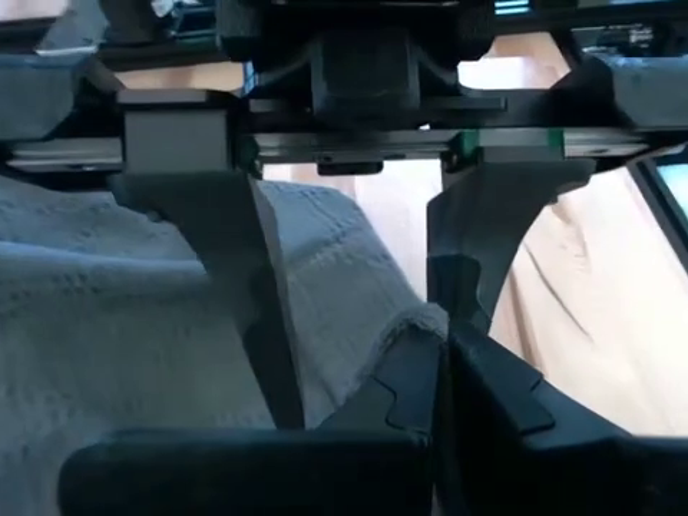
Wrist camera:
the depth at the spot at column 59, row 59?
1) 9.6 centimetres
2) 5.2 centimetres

1

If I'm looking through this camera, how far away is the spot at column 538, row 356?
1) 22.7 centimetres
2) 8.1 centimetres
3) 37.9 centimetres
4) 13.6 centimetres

1

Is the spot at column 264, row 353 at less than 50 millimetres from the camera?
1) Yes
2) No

2

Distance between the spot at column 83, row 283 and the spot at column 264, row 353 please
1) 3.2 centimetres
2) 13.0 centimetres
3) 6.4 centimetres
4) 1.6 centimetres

2

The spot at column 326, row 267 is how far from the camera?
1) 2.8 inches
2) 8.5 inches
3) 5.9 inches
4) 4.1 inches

2

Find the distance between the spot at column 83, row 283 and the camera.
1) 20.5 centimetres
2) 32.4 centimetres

1

